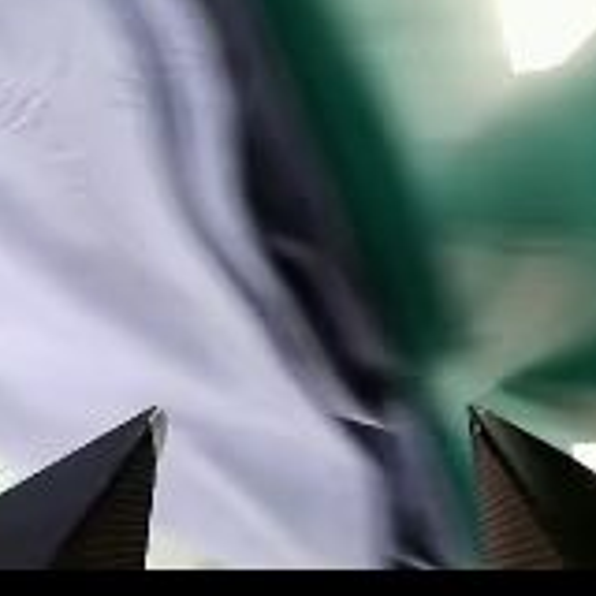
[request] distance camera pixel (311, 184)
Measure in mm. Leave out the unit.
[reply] 154
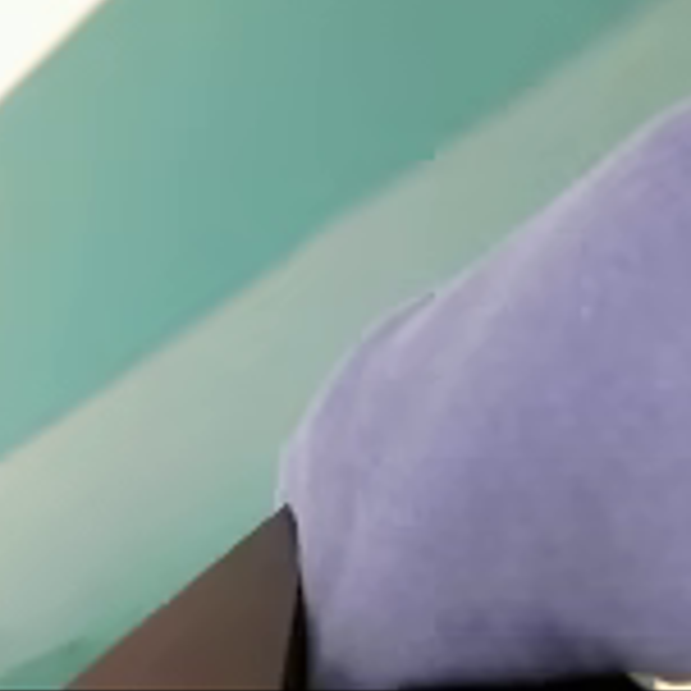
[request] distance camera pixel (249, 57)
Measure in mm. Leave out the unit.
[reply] 659
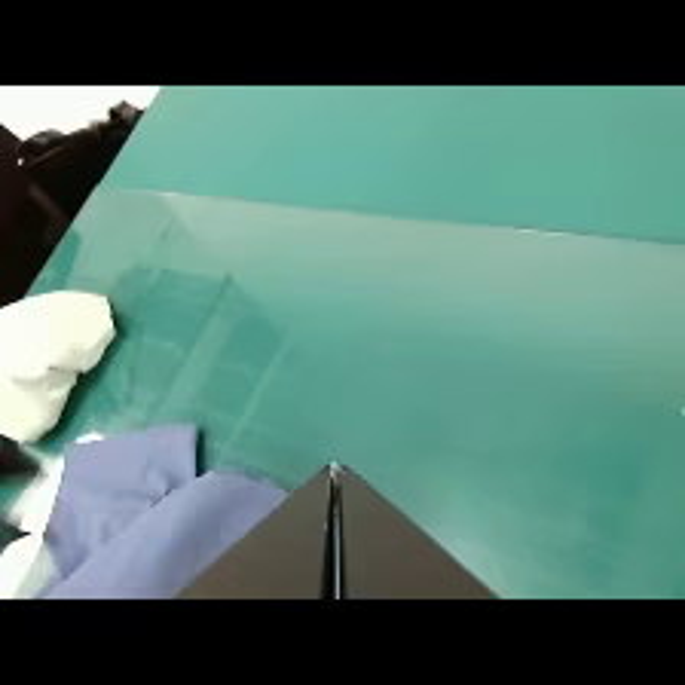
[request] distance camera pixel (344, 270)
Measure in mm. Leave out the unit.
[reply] 737
